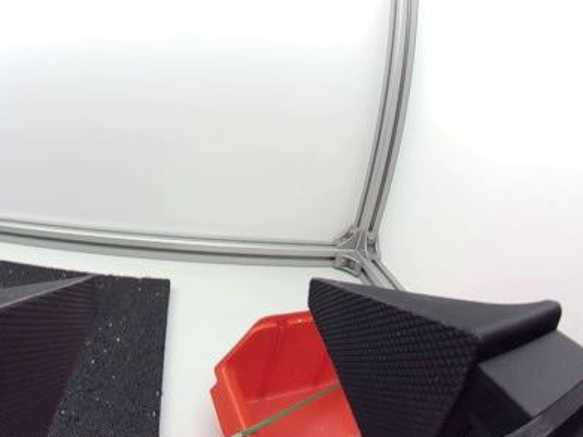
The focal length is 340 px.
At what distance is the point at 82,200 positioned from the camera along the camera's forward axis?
1.753ft

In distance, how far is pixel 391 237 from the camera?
62.4cm

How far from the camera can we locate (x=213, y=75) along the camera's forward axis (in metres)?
0.515

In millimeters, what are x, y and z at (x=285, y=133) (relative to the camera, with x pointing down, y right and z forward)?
(-149, -8, 590)

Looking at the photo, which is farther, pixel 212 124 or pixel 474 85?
pixel 212 124

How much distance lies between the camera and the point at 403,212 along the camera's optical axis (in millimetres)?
592

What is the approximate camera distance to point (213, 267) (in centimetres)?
58.8

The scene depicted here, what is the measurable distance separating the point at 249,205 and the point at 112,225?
26.2cm

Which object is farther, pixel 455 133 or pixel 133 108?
pixel 133 108

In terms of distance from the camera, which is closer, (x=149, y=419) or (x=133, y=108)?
(x=149, y=419)

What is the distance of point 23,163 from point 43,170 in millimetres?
48

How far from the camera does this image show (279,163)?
60.9 centimetres

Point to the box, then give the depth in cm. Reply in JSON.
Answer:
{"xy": [266, 379], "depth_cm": 33.6}

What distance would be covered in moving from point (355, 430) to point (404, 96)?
1.726 feet

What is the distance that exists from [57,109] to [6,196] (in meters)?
0.214

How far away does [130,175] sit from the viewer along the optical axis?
1.783 ft

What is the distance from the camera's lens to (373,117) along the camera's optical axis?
0.620 meters

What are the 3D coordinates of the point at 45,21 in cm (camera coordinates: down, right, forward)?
(-33.7, -39.4, 38.6)
